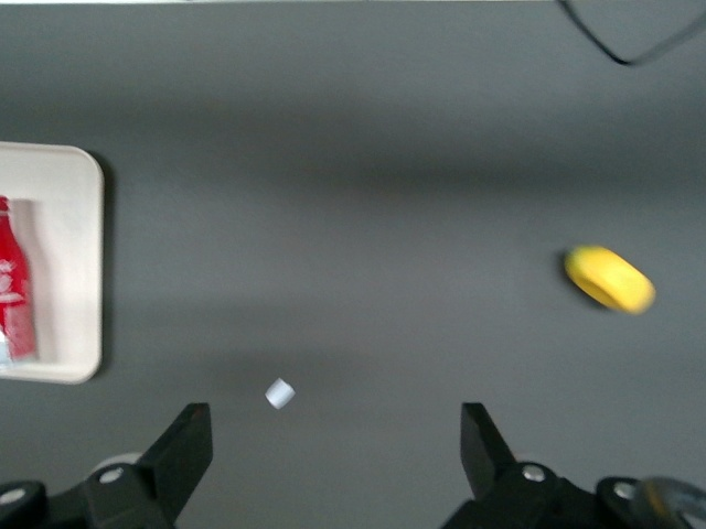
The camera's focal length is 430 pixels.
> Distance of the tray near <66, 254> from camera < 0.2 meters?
No
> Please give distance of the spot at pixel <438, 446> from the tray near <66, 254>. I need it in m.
0.481
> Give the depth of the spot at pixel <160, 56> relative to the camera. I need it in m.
0.466
